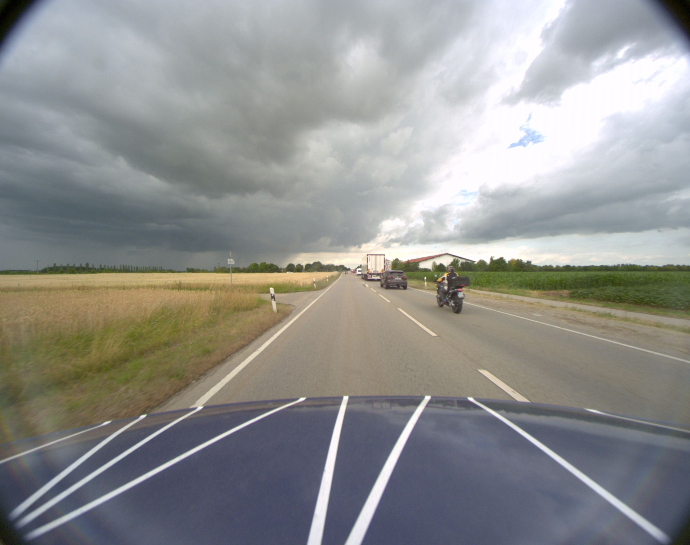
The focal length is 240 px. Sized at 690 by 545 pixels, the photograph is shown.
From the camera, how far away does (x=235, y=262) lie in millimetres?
18861

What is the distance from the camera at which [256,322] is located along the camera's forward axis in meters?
7.71

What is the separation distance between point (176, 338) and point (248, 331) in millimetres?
1660

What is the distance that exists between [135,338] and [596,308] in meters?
18.3

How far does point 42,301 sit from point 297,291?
509 inches

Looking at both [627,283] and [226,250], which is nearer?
[226,250]

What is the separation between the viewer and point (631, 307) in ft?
37.3

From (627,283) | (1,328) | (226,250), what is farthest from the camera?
(627,283)

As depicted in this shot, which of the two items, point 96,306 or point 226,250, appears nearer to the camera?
point 96,306

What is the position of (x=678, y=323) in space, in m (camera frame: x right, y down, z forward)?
(11.80, 1.70, 8.61)

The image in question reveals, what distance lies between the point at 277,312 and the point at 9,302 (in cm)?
1238

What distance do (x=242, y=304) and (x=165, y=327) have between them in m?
2.87

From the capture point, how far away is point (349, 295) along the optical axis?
15890 mm

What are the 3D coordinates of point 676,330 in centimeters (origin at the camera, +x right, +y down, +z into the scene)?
(909, 153, 667)

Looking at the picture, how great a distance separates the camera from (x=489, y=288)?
820 inches

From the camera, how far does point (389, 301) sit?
1265 centimetres

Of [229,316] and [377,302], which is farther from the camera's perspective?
[377,302]

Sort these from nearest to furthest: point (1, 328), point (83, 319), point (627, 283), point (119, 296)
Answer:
point (1, 328) → point (83, 319) → point (119, 296) → point (627, 283)

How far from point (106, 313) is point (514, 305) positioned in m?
16.0

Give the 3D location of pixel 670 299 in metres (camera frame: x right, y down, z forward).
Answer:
(14.53, 1.10, 10.88)

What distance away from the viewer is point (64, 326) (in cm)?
637

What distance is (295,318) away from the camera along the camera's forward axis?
875 cm

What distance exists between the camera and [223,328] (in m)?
7.23
